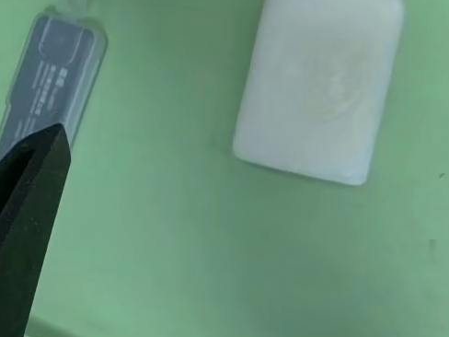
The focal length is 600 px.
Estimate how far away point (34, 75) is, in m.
0.29
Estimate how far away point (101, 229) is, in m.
0.29
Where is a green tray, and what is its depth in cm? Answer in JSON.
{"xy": [334, 316], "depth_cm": 27.5}
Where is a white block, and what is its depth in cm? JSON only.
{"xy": [330, 21], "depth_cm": 24.9}
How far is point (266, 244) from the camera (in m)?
0.28
